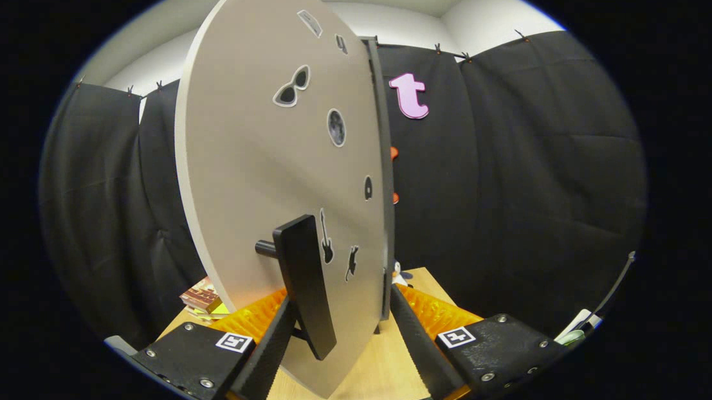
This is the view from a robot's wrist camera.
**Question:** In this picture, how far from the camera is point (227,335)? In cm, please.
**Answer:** 6.5 centimetres.

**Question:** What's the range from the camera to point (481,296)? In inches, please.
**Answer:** 36.5 inches.

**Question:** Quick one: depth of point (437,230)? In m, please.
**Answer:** 0.991 metres.

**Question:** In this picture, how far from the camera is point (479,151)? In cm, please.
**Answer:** 91.4 centimetres.

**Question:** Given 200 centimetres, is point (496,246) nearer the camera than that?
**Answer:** Yes.

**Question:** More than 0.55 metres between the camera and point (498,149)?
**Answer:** Yes.

